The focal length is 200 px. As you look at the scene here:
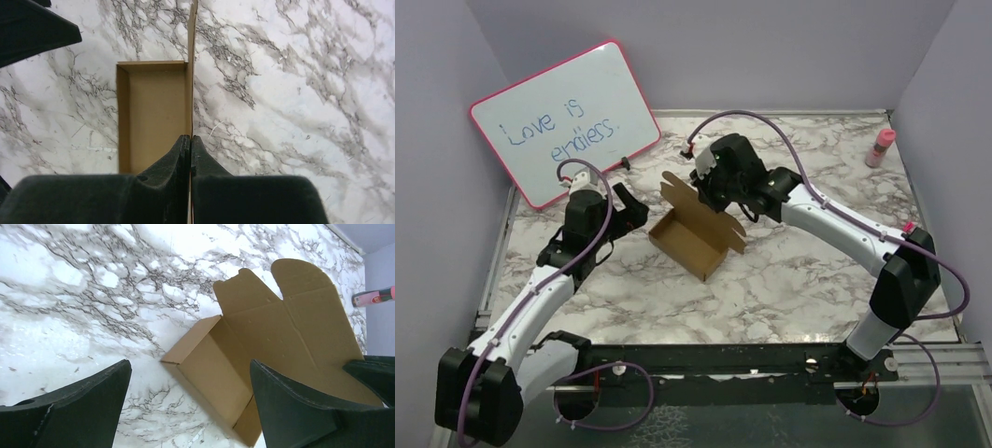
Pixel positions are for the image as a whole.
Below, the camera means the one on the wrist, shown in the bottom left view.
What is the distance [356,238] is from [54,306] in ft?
2.897

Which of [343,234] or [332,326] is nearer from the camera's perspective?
[332,326]

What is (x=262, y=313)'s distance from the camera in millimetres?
227

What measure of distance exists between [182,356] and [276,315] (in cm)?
12.1

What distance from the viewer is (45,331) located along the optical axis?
21.7cm

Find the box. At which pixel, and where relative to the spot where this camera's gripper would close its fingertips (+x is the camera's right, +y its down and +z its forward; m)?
(260, 345), offset (0.088, -0.009, 0.118)

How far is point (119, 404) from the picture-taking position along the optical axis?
12.8 centimetres

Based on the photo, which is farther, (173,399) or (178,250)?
(178,250)

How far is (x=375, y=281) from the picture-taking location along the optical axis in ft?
2.338

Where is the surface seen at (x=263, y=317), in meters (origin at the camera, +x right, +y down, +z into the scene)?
(0.073, -0.023, 0.230)

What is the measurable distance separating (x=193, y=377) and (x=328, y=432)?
253 mm

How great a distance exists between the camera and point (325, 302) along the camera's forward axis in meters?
0.179

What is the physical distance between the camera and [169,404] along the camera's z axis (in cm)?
28.7

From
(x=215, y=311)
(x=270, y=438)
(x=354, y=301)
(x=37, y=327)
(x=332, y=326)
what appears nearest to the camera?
(x=270, y=438)

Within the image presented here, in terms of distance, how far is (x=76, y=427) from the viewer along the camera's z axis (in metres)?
0.083

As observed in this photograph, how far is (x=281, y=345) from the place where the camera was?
23.6 centimetres

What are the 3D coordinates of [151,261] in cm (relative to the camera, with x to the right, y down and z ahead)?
(-6.9, -11.0, 28.7)
